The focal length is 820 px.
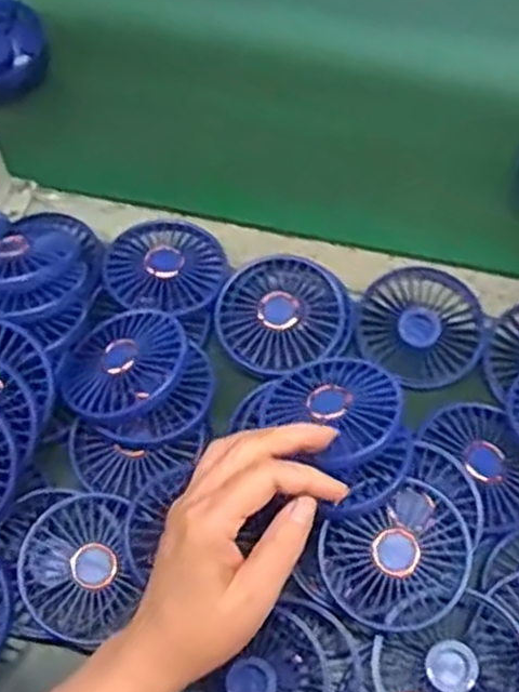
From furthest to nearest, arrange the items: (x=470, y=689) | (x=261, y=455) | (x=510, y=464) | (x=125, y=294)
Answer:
(x=125, y=294)
(x=510, y=464)
(x=470, y=689)
(x=261, y=455)

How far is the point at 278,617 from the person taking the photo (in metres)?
0.472

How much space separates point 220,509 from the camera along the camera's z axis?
397 mm

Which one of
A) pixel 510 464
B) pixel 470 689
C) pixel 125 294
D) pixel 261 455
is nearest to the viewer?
pixel 261 455

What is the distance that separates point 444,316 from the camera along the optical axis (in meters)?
0.575

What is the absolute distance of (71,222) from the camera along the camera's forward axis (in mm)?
607

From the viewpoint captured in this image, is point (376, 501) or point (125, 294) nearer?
point (376, 501)

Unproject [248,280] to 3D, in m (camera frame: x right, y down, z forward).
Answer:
(-0.008, -0.045, 0.577)

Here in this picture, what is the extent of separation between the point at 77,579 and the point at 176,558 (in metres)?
0.106

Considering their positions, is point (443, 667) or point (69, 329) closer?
point (443, 667)

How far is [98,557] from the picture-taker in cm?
47.7

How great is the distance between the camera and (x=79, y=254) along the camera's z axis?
560mm

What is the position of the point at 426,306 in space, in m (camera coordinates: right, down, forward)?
(0.117, -0.027, 0.578)

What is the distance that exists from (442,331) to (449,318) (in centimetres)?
1.2

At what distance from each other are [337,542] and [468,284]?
0.217 meters

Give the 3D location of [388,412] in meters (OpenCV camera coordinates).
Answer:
(0.078, 0.040, 0.494)

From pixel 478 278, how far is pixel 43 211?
325 mm

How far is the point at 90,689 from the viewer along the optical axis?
395mm

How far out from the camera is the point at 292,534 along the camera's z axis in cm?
41.4

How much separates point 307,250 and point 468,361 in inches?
5.63

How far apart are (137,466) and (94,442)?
0.110 feet

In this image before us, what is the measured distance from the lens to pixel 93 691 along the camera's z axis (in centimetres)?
39.2

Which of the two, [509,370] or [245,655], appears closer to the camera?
[245,655]
